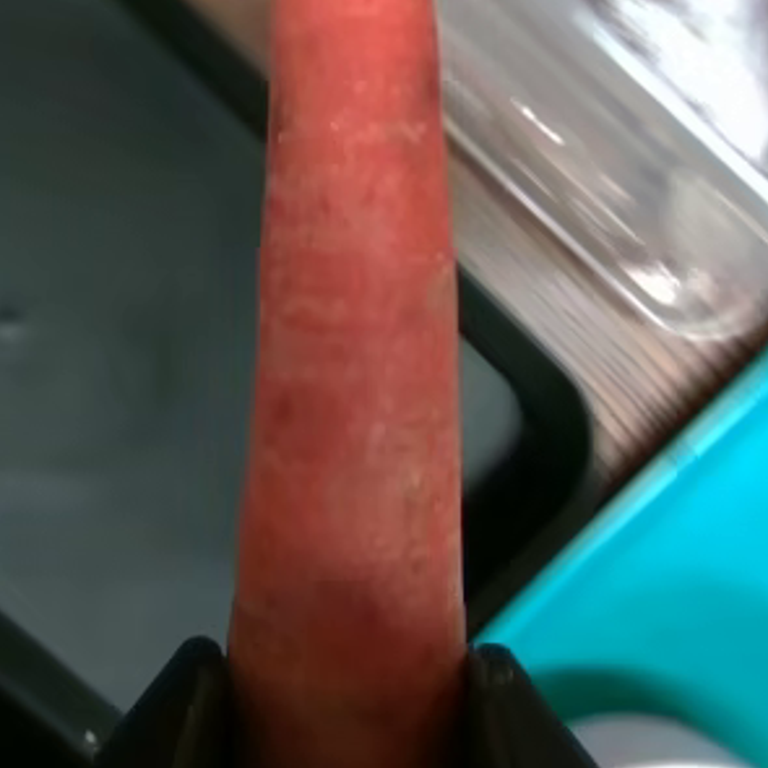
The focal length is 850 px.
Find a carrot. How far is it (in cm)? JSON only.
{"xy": [347, 633], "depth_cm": 8.3}
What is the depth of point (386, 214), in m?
0.091
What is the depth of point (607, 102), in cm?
22.2
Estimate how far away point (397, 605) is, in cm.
8.4
